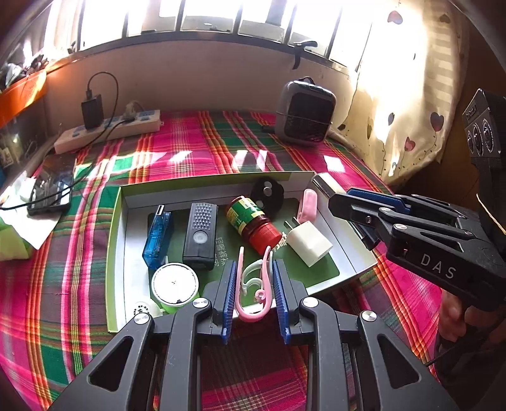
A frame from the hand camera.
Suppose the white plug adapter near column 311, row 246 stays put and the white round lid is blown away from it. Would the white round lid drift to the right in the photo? no
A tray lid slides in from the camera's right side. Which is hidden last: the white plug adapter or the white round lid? the white round lid
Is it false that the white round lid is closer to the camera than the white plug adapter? no
